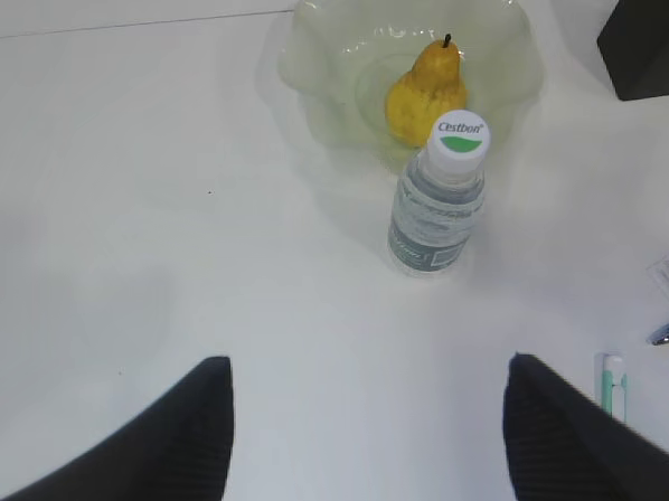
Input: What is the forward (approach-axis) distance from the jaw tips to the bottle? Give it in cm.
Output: 20.4 cm
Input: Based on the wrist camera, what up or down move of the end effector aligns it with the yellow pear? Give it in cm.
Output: 3.5 cm up
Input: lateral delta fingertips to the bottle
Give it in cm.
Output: 4.3 cm to the right
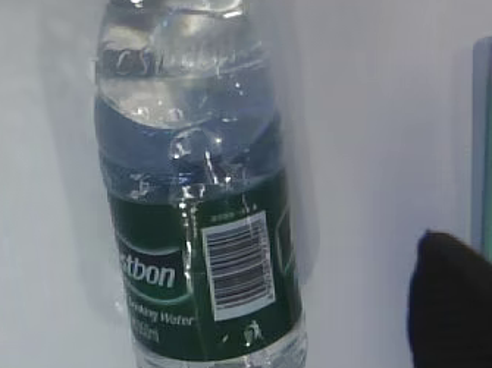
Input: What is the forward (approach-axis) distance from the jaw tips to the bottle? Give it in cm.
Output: 9.0 cm
